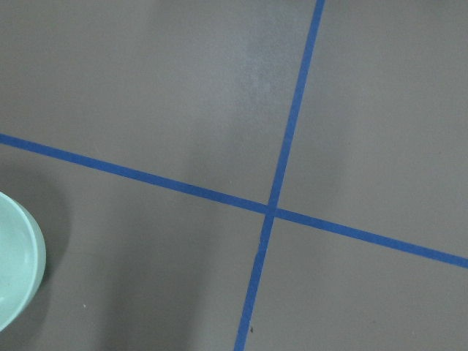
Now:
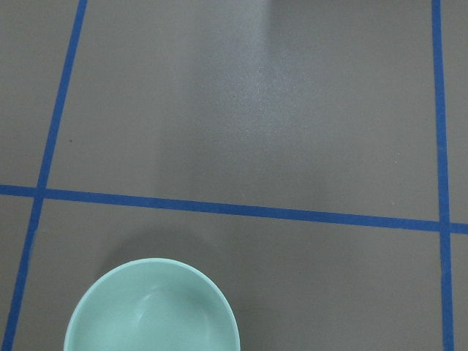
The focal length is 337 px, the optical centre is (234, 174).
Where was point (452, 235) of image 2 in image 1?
[275, 219]
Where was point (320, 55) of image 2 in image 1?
[201, 35]
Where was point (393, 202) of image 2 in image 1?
[230, 181]
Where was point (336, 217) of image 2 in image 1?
[175, 184]
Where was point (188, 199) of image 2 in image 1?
[44, 144]
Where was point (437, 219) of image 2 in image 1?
[266, 203]
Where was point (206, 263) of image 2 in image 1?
[46, 204]
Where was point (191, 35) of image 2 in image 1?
out of view
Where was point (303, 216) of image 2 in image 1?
[146, 178]
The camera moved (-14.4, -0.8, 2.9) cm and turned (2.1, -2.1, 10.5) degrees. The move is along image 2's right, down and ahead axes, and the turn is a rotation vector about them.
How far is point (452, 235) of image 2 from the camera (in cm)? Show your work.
In image 1: (275, 219)
Lens distortion: small
Corrected for the turn = (275, 219) rotated by (-2.1, 2.1, -10.5) degrees = (297, 222)
Parallax in x = 297 - 452 = -155 px
Pixels from centre = 297 - 234 = 63 px
Depth = (focal length * move right - pixels from centre * move ahead) / parallax = (337 * (-14.4) - 63 * 2.9) / (-155) = (-4852.8 - 182.7) / (-155) = -5035.5 / (-155) = 32.5 cm
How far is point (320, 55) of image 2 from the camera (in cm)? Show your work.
In image 1: (201, 35)
Lens distortion: small
Corrected for the turn = (201, 35) rotated by (-2.1, 2.1, -10.5) degrees = (191, 57)
Parallax in x = 191 - 320 = -129 px
Pixels from centre = 191 - 234 = -43 px
Depth = (focal length * move right - pixels from centre * move ahead) / parallax = (337 * (-14.4) - (-43) * 2.9) / (-129) = (-4852.8 - (-124.7)) / (-129) = -4728.1 / (-129) = 36.7 cm
